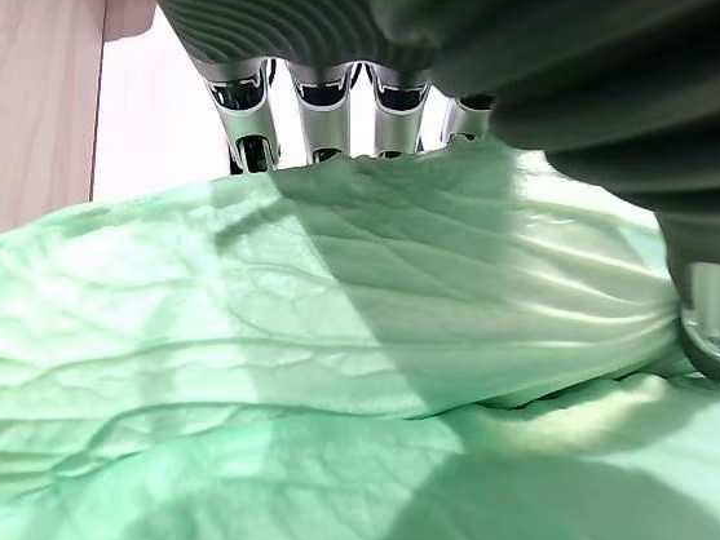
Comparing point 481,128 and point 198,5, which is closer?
point 198,5

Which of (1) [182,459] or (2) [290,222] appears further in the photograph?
(2) [290,222]

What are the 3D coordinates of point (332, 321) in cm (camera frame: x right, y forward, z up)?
(-0.7, 11.0, -1.4)

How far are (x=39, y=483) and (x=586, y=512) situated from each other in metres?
0.126

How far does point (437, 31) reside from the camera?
53mm

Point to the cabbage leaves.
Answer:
(326, 333)

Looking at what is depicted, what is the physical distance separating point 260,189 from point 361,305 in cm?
4.8

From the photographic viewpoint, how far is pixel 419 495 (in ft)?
0.291

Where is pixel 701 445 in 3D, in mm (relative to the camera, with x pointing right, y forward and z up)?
(86, 100, -44)

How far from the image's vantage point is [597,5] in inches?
1.67

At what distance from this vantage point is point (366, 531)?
0.284ft

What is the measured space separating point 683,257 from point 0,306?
166mm

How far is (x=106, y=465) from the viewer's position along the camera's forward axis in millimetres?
94

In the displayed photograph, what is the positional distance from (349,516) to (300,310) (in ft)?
0.165

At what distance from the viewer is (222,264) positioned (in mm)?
113

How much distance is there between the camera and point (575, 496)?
0.089 metres

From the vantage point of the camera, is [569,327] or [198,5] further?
[569,327]

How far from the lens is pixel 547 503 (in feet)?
0.287
